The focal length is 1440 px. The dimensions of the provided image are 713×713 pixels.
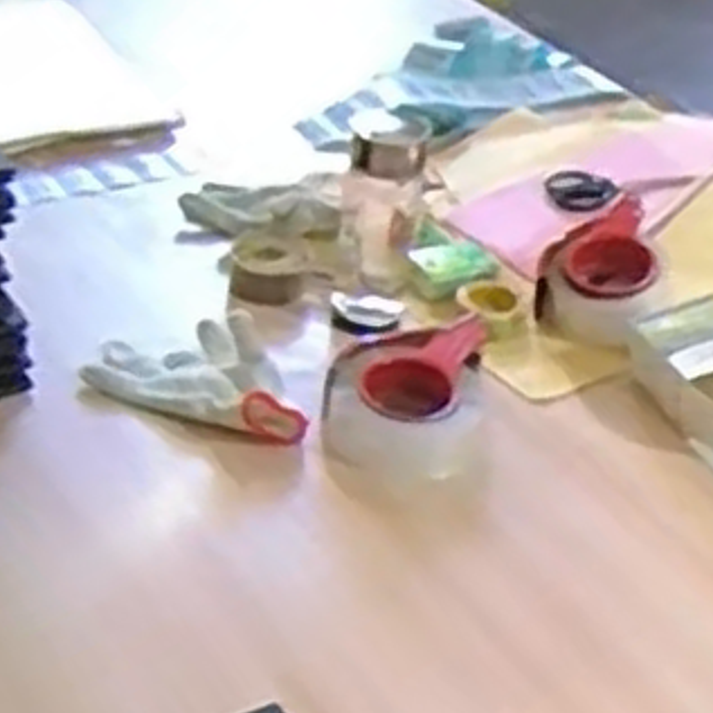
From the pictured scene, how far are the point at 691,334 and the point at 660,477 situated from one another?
15.6cm

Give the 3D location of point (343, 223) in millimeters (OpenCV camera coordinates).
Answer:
(-13, -122, 1359)

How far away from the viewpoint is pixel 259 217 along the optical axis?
1411mm

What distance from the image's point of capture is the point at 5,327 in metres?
1.168

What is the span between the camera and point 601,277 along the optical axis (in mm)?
1375

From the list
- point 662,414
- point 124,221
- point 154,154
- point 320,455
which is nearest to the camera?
point 320,455

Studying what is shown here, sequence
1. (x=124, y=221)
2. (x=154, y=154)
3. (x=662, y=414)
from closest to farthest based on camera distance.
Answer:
(x=662, y=414)
(x=124, y=221)
(x=154, y=154)

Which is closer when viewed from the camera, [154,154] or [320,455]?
[320,455]

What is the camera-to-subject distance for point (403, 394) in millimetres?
1187

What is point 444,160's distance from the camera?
159.7cm

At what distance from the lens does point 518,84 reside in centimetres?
177.8

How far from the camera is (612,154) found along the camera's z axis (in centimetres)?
156.9

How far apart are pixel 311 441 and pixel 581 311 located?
0.326 metres

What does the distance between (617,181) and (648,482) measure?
442mm

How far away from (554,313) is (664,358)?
0.130 m

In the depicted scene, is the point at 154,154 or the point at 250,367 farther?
the point at 154,154

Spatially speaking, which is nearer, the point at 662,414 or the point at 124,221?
the point at 662,414

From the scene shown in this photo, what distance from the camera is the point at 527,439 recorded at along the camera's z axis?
119.6 cm

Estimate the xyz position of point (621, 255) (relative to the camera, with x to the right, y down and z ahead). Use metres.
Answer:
(0.241, -0.091, 1.374)

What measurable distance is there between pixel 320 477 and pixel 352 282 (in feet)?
0.824

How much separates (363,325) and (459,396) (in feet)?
0.552

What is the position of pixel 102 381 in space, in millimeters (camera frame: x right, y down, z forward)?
(-213, 20, 1201)
